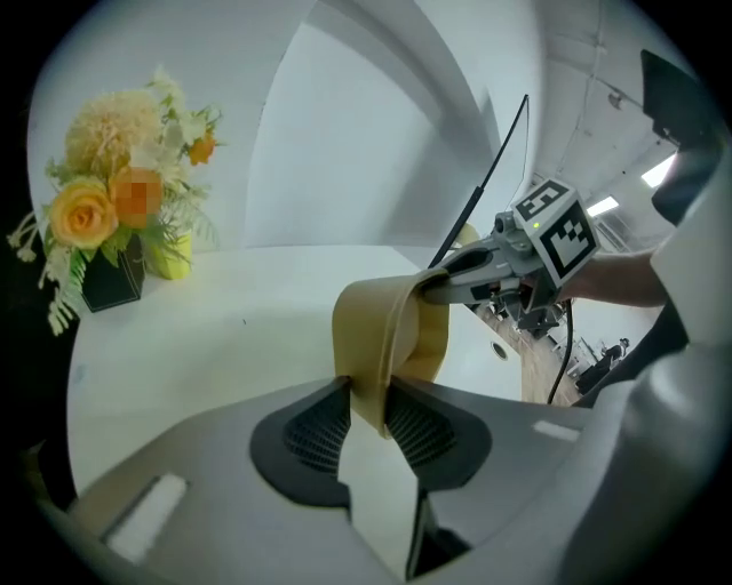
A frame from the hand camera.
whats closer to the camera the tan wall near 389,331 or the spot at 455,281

The tan wall near 389,331.

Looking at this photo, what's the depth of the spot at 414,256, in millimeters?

1231 mm.

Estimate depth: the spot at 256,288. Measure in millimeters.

248 mm.

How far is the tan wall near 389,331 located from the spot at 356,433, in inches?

5.5 in.

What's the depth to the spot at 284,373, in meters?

0.173 m.

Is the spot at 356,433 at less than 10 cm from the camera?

No.

